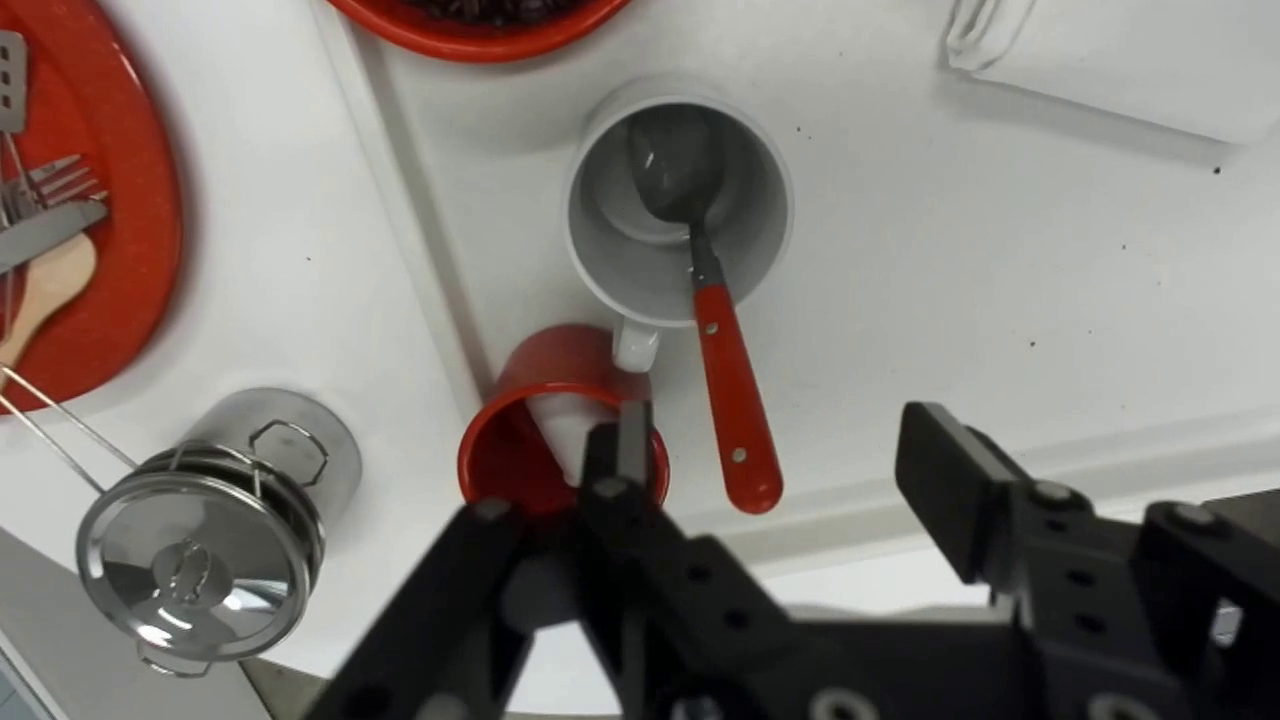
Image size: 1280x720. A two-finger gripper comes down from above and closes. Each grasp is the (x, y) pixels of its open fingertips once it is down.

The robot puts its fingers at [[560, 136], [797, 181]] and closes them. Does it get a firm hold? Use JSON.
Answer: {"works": true}

